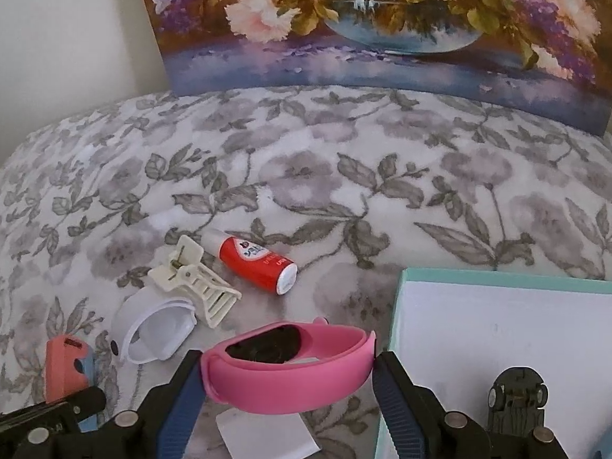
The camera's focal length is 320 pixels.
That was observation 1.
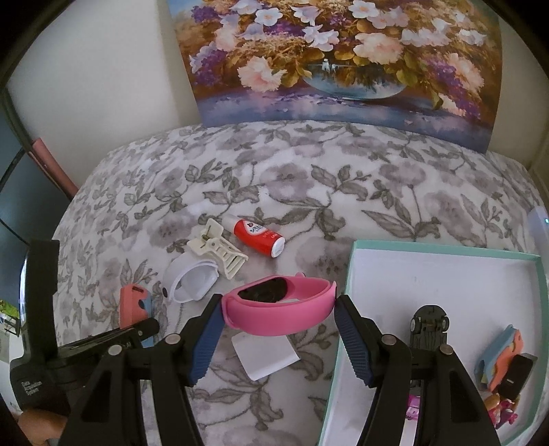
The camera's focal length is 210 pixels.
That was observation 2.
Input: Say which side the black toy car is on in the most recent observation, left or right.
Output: right
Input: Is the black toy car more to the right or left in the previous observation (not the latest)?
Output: right
